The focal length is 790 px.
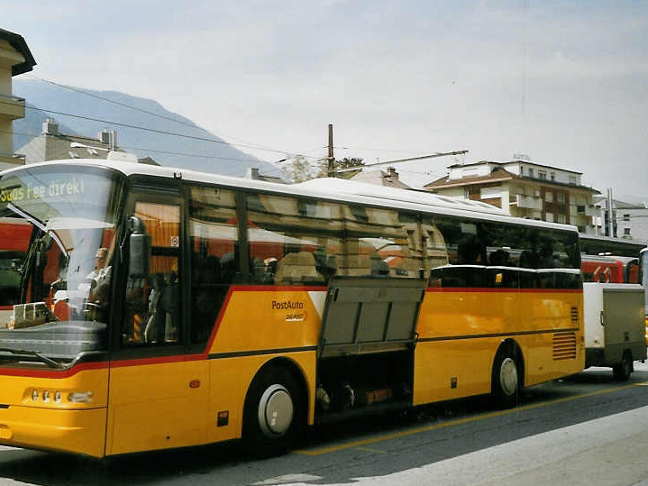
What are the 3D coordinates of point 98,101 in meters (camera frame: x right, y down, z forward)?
(-3.82, -2.40, 13.28)

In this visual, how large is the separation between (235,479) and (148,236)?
8.02 feet

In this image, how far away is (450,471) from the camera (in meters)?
7.82

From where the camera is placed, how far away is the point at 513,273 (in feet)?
42.2

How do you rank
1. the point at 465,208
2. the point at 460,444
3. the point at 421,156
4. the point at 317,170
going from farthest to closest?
the point at 317,170
the point at 421,156
the point at 465,208
the point at 460,444

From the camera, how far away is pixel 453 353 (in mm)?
11508

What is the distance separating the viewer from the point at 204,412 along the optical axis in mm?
7639

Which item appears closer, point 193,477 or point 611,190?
point 193,477

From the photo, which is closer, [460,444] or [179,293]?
[179,293]

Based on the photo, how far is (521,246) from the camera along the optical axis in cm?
1314

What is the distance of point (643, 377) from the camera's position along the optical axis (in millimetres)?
17560

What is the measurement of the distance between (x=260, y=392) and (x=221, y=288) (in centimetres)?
126

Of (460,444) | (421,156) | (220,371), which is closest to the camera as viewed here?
(220,371)

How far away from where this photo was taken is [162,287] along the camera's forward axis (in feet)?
24.2

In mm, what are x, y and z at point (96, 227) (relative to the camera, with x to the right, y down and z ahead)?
(-2028, -137, 6999)

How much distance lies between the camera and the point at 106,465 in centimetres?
796

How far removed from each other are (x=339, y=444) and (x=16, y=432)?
3870 mm

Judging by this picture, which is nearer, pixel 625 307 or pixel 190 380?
pixel 190 380

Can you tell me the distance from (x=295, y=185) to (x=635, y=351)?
11.0 metres

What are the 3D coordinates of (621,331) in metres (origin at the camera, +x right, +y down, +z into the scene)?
(6.31, 1.88, 17.06)

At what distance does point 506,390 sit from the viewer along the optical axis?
1268cm

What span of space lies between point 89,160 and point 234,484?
10.8 ft

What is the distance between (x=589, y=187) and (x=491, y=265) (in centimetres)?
256
